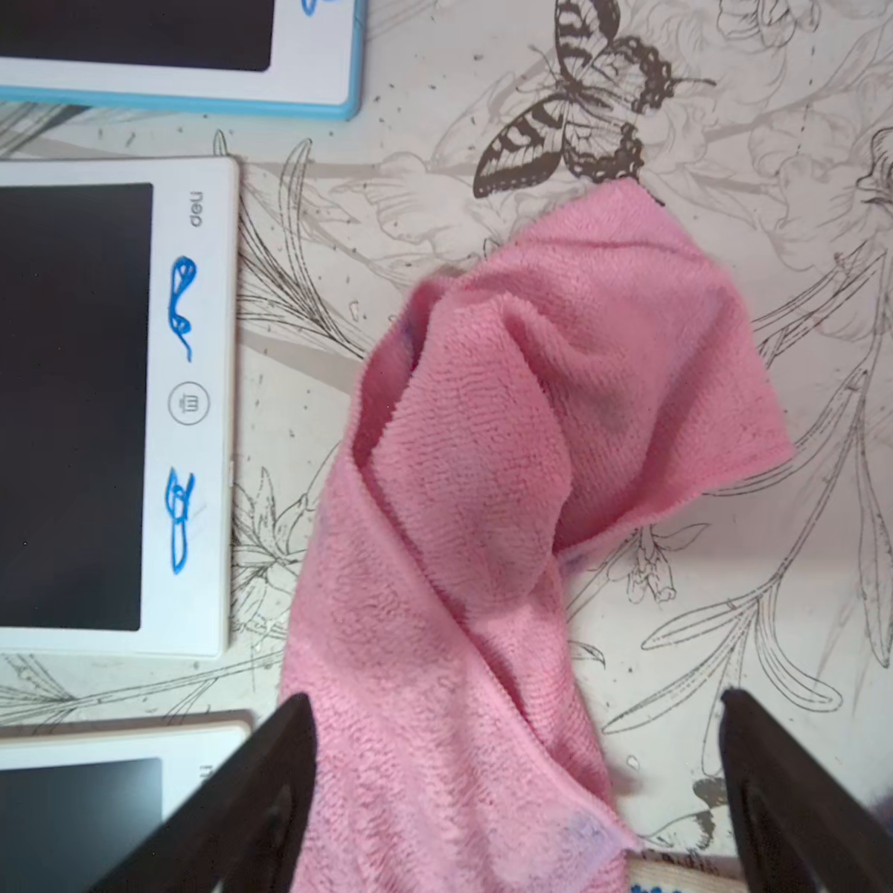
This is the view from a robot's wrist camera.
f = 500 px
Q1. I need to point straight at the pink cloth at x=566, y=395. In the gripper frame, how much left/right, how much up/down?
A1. Right by 1.3 cm, up by 3.2 cm.

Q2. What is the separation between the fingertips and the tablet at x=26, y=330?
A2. 20.2 cm.

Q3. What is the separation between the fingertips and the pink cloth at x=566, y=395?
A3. 8.5 cm.

